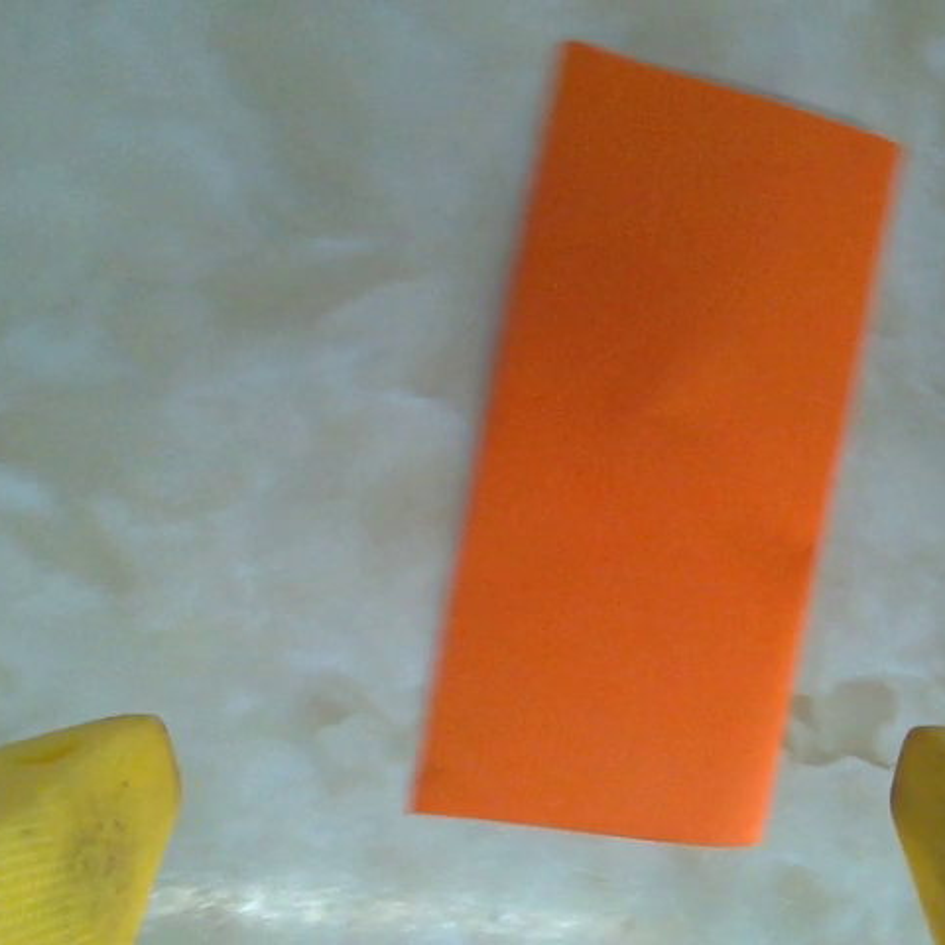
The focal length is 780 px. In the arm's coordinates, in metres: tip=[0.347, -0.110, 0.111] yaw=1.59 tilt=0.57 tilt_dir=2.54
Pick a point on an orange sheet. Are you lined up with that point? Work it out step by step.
Orange sheet: at (688, 304)
Where the gripper would land: (392, 622)
Gap right in the picture ≈ 0.078 m
Gap up in the picture ≈ 0.081 m
Picture right, in the arm's axes = (cos(yaw), sin(yaw)) = (cos(1.59), sin(1.59)) = (-0.019, 1.000)
Picture up, in the arm's axes = (-sin(yaw), cos(yaw)) = (-1.000, -0.019)
Move = gap right × picture right + gap up × picture up = 0.078 × (-0.019, 1.000) + 0.081 × (-1.000, -0.019) = (-0.082, 0.076) m
Target = tip + move = (0.347, -0.110) + (-0.082, 0.076) = (0.265, -0.034) m
Length of the move = √((-0.082)² + 0.076²) = 0.112 m
Lined up (within 0.02 m)? 0.112 ≥ 0.02, so no
